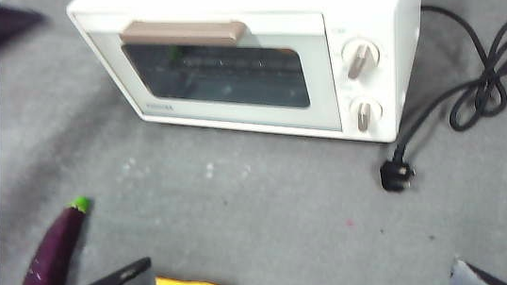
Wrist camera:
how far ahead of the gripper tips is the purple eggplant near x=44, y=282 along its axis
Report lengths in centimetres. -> 28.0 centimetres
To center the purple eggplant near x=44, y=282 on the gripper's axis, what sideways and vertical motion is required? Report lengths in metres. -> 0.281 metres left, 0.193 metres down
